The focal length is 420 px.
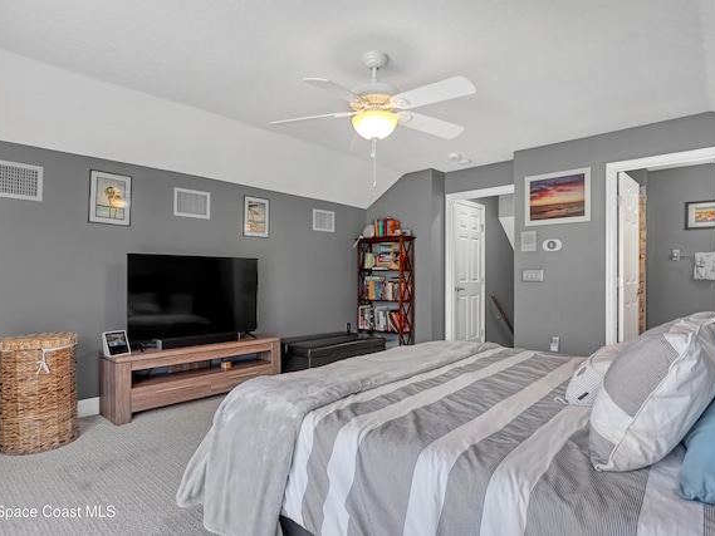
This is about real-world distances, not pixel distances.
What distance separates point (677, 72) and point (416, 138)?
203 cm

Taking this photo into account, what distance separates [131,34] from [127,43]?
115mm

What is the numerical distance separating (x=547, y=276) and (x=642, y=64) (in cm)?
217

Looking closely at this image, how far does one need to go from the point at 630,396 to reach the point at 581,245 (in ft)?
11.0

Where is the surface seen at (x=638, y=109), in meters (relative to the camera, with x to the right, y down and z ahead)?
(2.27, -1.28, 3.47)

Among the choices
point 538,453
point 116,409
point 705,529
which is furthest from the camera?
point 116,409

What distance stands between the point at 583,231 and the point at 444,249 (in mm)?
1732

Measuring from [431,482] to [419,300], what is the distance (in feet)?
14.0

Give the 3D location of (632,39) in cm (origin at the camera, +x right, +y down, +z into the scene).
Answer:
(154, -128, 241)

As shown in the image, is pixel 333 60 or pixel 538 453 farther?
pixel 333 60

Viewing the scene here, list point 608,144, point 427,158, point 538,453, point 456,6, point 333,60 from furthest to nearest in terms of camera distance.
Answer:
1. point 427,158
2. point 608,144
3. point 333,60
4. point 456,6
5. point 538,453

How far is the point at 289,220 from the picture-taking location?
16.6 feet

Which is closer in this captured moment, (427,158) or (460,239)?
(427,158)

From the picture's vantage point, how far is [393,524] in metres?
1.25

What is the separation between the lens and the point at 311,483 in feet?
4.79

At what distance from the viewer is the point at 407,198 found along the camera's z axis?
5.57 metres

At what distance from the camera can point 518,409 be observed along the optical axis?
5.41 feet

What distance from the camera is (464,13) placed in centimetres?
217

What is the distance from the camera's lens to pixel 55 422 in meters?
2.81

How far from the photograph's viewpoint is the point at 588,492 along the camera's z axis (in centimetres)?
105

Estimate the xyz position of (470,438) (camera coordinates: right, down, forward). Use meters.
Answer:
(0.36, 0.54, 1.35)

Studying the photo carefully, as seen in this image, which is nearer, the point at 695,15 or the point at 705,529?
the point at 705,529

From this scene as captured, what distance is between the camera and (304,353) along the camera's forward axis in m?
4.36
